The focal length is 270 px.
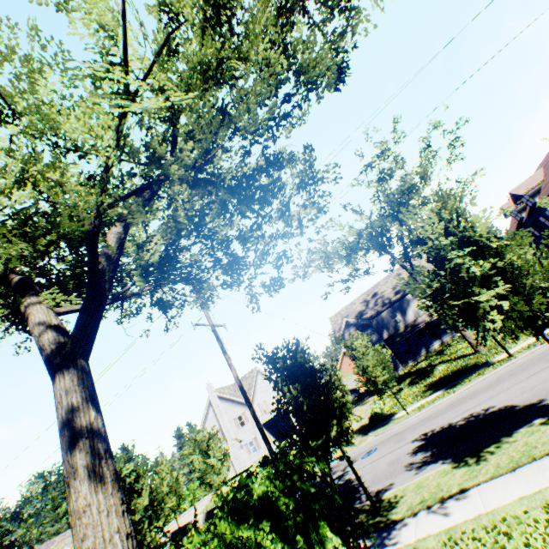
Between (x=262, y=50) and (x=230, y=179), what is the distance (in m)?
4.33

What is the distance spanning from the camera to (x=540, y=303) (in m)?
7.64

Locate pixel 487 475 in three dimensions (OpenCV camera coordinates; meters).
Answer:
(5.54, 5.23, 7.13)

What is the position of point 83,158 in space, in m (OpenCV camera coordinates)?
(-4.00, -2.43, 5.75)

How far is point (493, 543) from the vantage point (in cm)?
523

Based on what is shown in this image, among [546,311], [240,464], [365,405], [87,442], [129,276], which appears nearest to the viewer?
[87,442]

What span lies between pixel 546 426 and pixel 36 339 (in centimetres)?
1202

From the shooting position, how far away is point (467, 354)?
22656mm

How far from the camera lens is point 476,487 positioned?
6.96 metres

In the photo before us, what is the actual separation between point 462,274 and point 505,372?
1118cm

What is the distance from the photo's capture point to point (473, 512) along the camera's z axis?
20.4 feet

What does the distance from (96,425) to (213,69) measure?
13.6 ft

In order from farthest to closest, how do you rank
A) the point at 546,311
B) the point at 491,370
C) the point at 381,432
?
the point at 381,432
the point at 491,370
the point at 546,311

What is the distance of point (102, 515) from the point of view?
8.82 feet

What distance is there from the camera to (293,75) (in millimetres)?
4430

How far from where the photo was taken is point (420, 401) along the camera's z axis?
1958cm

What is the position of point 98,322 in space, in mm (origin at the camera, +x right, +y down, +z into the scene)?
(-2594, 713, 4039)

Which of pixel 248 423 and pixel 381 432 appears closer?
pixel 381 432

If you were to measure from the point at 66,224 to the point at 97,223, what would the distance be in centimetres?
38

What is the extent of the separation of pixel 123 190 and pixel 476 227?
32.0 feet

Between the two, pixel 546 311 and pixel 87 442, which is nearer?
pixel 87 442

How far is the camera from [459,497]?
7023 millimetres

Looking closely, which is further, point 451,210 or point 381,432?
point 381,432
